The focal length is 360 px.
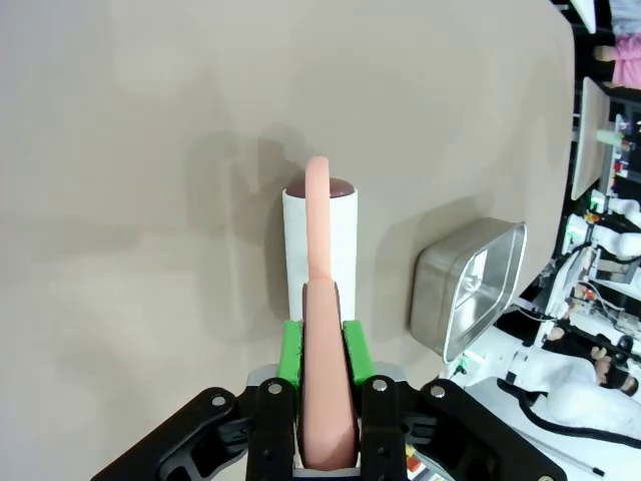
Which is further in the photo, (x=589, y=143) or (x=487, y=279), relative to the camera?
(x=589, y=143)

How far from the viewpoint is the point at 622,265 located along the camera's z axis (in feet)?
6.766

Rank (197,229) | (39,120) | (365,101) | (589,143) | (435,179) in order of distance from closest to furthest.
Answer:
(39,120) → (197,229) → (365,101) → (435,179) → (589,143)

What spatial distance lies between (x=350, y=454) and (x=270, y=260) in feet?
0.508

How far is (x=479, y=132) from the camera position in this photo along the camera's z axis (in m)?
0.367

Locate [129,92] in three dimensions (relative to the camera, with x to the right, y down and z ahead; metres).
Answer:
(-0.090, -0.073, 0.147)

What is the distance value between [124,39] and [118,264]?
0.113 meters

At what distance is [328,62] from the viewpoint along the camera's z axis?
0.703 feet

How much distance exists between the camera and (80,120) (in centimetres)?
13.6

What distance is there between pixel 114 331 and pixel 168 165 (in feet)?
0.312

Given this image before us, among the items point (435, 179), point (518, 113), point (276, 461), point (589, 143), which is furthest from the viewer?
point (589, 143)

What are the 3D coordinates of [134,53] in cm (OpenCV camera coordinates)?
(-8.8, -9.2, 14.1)

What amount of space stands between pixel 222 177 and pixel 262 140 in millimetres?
33

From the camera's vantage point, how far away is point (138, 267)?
0.579ft

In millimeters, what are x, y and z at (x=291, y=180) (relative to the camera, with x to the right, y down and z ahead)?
(-17, -41, 225)

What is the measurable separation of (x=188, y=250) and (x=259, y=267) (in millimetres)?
51

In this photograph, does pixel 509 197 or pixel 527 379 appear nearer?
pixel 509 197

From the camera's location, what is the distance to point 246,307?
23.3cm

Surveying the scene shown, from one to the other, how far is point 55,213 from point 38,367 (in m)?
0.086

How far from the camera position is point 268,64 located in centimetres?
19.0

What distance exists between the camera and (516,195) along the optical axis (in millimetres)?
495

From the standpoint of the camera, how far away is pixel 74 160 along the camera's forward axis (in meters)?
0.140
